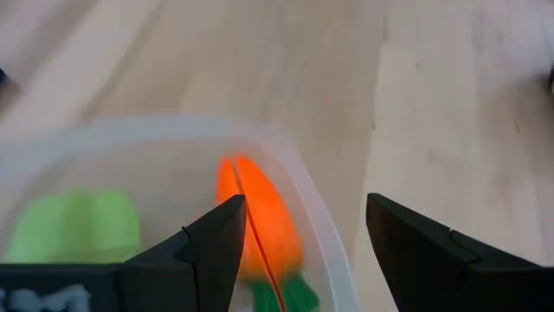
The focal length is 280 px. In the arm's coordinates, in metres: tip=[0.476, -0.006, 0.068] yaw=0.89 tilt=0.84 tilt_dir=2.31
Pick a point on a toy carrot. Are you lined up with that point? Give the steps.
Toy carrot: at (272, 260)
Spot straight below the gripper: (290, 222)
Error right in the picture ≈ -0.008 m
Error up in the picture ≈ -0.018 m
Picture right, in the arm's axes = (cos(yaw), sin(yaw)) = (cos(0.89), sin(0.89)) = (0.629, 0.777)
Picture up, in the arm's axes = (-sin(yaw), cos(yaw)) = (-0.777, 0.629)
Move = error right · picture right + error up · picture up = -0.008 · (0.629, 0.777) + (-0.018) · (-0.777, 0.629) = (0.009, -0.018) m
Goal = tip + move = (0.476, -0.006) + (0.009, -0.018) = (0.485, -0.024) m
Distance to move = √(0.009² + (-0.018)²) = 0.02012 m
Lined up (within 0.02 m)? 0.02012 ≥ 0.02, so no
